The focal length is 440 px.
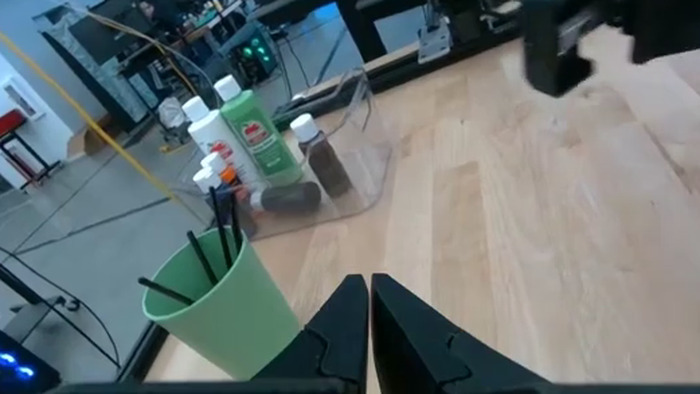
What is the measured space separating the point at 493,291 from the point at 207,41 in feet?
15.378

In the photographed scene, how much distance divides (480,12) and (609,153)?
37.0cm

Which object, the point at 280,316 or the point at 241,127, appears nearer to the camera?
the point at 280,316

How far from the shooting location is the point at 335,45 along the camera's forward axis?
12.601 feet

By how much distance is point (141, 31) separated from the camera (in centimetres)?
412.2

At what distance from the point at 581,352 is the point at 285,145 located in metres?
0.414

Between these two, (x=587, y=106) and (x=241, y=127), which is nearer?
(x=587, y=106)

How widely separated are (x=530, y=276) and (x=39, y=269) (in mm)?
4234

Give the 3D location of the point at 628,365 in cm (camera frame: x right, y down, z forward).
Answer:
(15.2, 9.2, 24.2)

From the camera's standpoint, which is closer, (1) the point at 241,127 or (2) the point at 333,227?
(2) the point at 333,227

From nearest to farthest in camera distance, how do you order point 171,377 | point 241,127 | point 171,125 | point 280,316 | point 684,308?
point 684,308, point 280,316, point 171,377, point 241,127, point 171,125

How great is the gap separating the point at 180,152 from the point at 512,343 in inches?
170.04

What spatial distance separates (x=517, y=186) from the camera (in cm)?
39.8

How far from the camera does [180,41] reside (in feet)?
14.064

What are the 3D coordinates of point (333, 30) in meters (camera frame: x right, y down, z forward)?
(-0.167, -1.641, 4.352)

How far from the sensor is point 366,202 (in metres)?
0.470

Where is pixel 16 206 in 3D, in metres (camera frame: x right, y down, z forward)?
(-4.060, 0.112, 5.017)

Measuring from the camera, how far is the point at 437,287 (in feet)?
1.138

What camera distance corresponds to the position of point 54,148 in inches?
216.14

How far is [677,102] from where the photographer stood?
0.389 meters

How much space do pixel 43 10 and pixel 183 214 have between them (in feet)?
12.319

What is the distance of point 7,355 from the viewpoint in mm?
2026

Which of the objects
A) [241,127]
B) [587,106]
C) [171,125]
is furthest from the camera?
[171,125]
